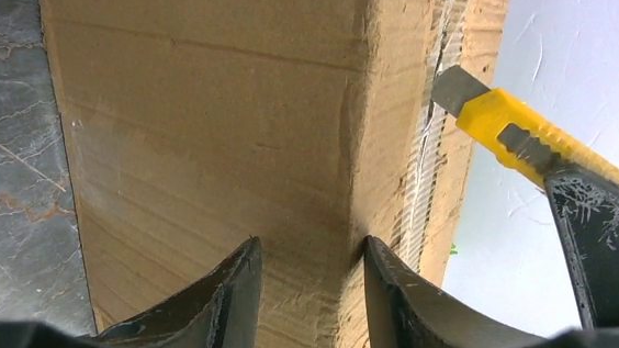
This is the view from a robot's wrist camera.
The yellow-handled cutter would linger in the frame longest under a pan in which direction, right or left? right
Poking the yellow-handled cutter so it moves away from the image's vertical centre line: left or right side? left
If the gripper moved a little to the right in this view, would it get closer to the yellow handle? yes
